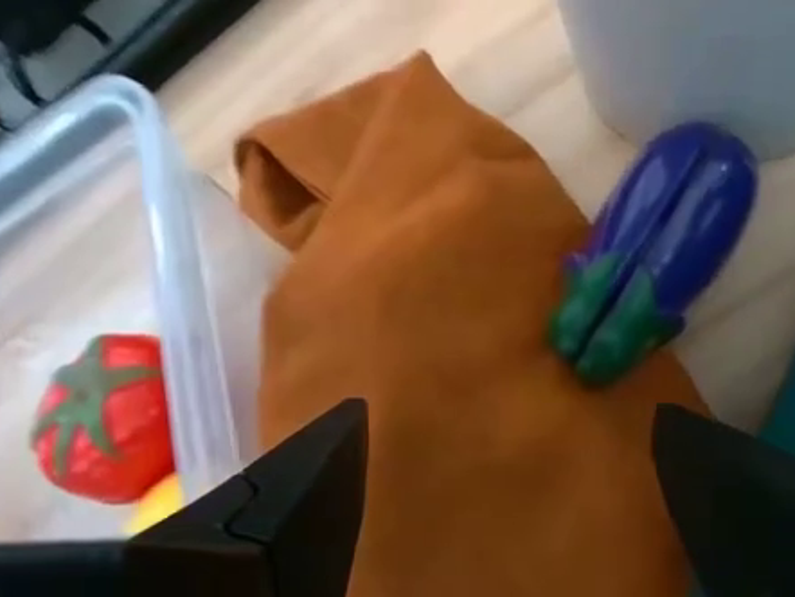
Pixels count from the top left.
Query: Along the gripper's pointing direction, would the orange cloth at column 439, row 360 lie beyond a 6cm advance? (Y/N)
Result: N
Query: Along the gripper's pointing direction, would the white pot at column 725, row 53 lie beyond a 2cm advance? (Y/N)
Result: Y
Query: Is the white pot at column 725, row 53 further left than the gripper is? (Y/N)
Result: N
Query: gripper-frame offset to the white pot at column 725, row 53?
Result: 4.9cm right; 6.8cm up; 4.2cm forward
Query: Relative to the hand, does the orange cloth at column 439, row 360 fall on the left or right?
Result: left
